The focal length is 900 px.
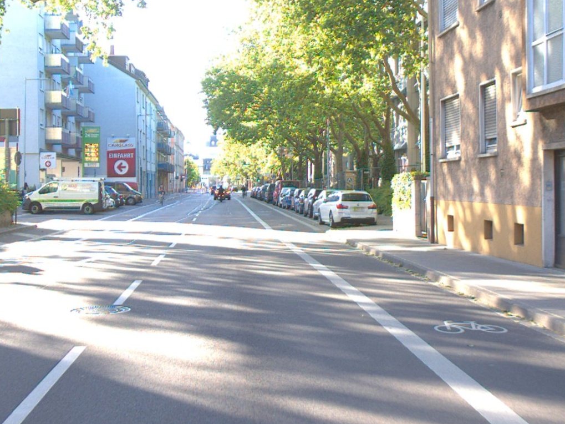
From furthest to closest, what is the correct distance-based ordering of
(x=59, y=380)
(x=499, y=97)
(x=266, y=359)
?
1. (x=499, y=97)
2. (x=266, y=359)
3. (x=59, y=380)

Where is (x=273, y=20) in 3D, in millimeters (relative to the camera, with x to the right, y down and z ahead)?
(-503, -9779, 47832)

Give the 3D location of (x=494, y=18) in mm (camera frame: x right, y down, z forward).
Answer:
(4286, -3722, 18016)

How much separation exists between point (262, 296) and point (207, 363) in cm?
460

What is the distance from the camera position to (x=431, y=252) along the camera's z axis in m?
18.5

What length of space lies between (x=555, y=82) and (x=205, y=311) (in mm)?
6970

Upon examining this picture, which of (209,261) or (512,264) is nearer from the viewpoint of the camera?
(512,264)

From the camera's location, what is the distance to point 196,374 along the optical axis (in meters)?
7.25

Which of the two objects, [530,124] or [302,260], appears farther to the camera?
[302,260]

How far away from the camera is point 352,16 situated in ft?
90.2

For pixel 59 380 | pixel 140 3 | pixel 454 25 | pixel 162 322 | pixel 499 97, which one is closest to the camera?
pixel 59 380

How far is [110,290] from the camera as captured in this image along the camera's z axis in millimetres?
12845

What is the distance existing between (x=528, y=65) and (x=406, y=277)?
404 centimetres

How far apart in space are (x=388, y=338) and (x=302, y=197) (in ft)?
144

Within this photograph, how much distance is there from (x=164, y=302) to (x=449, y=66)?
1229cm

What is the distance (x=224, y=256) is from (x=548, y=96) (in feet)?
25.4

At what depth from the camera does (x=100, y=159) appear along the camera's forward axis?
3048 inches

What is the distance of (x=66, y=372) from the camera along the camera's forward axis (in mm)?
7321

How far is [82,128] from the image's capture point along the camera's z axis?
77.2m

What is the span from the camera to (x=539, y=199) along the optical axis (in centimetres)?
1570

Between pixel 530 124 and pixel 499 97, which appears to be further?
pixel 499 97

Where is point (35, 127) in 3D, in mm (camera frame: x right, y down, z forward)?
(-19188, -6266, 69214)

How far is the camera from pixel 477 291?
12.9 m
